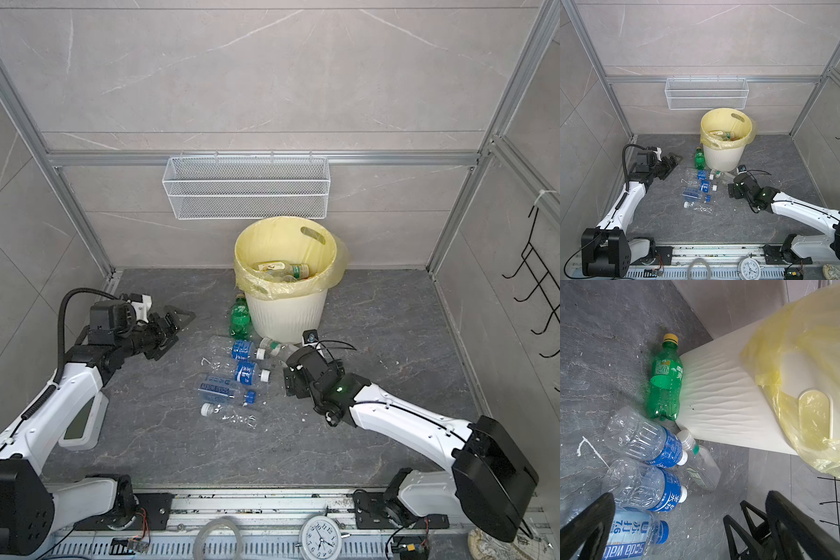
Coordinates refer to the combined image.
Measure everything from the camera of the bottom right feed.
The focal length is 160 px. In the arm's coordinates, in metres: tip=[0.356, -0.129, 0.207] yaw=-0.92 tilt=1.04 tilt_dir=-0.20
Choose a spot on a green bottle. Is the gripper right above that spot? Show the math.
Green bottle: at (664, 381)
Where the gripper would land: (574, 467)
Offset right in the picture ≈ 0.106 m
Offset up in the picture ≈ 0.126 m
Picture right, in the arm's axes = (cos(yaw), sin(yaw)) = (cos(-0.92), sin(-0.92)) = (0.606, -0.796)
Picture up, in the arm's axes = (-sin(yaw), cos(yaw)) = (0.796, 0.606)
Move = offset right × picture right + offset up × picture up = 0.106 × (0.606, -0.796) + 0.126 × (0.796, 0.606) = (0.165, -0.008) m
Goal = tip + move = (0.356, -0.129) + (0.165, -0.008) = (0.521, -0.137) m
Length of the move = √(0.165² + (-0.008)²) = 0.165 m
Lined up (within 0.02 m)? 0.165 ≥ 0.02, so no
